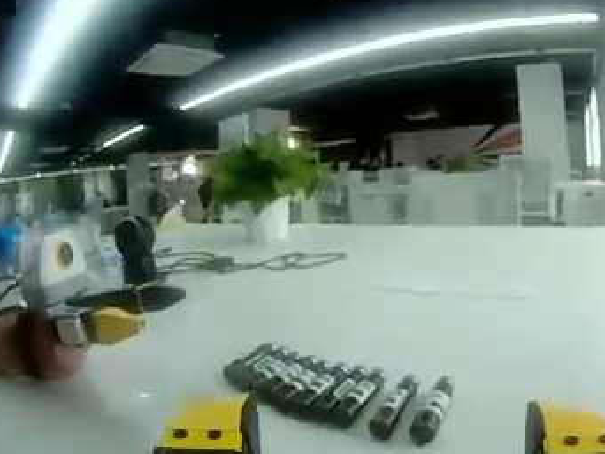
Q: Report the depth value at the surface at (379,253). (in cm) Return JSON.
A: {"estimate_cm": 82}
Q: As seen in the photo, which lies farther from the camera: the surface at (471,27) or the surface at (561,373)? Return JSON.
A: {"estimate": "surface at (471,27)"}
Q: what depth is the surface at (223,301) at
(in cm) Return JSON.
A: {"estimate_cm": 60}
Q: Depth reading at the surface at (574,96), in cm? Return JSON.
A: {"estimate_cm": 404}
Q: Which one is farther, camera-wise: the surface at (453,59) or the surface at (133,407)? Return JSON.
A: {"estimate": "surface at (453,59)"}
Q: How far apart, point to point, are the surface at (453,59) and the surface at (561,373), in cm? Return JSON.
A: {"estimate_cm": 476}
